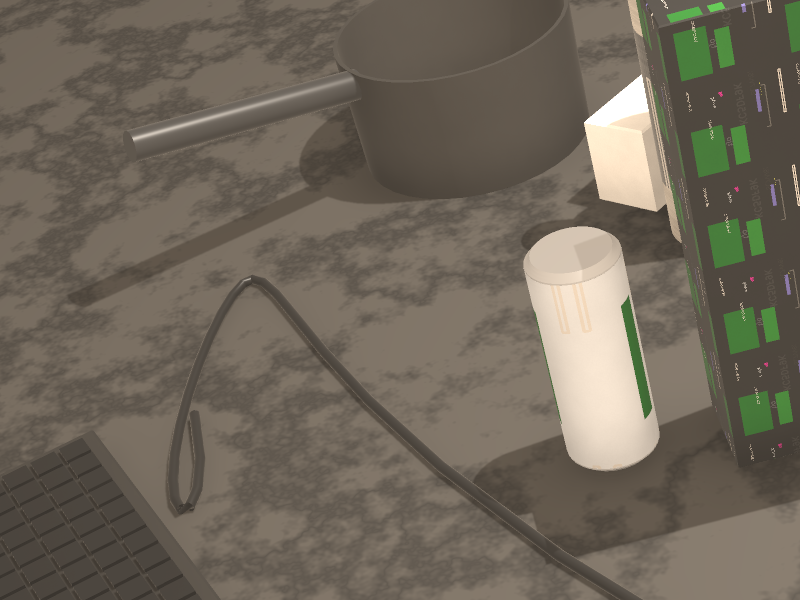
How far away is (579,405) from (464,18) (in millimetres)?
500

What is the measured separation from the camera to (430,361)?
1295mm

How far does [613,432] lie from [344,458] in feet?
0.57

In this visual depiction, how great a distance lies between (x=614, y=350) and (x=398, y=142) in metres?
0.37

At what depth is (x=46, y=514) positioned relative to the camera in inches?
48.23

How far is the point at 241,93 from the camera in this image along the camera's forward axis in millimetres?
1674

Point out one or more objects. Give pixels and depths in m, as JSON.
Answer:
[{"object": "can", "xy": [592, 347], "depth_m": 1.113}]

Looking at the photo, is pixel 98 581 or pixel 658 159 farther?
pixel 658 159

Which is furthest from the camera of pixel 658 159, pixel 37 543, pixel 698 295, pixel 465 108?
pixel 465 108

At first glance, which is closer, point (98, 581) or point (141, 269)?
point (98, 581)

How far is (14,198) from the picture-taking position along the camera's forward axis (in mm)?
1613

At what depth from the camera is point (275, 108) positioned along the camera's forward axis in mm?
1412

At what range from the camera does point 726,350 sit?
1.10 meters

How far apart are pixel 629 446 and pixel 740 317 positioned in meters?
0.11

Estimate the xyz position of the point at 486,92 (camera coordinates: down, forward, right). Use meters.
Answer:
(-0.140, 1.408, 0.058)

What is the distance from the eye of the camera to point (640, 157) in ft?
4.46

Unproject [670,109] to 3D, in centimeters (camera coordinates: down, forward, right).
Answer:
(-9.4, 103.0, 13.4)

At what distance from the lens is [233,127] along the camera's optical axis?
1401mm
